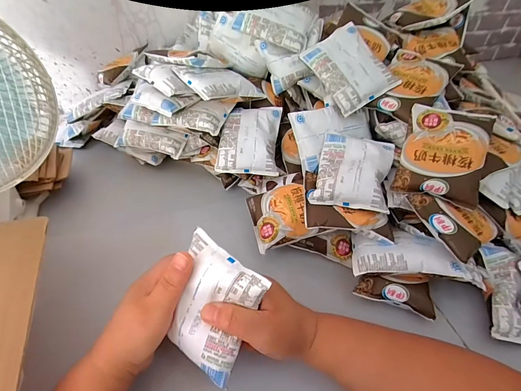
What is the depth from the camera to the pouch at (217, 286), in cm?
28.7
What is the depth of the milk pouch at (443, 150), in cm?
39.0
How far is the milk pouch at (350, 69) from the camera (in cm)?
45.7
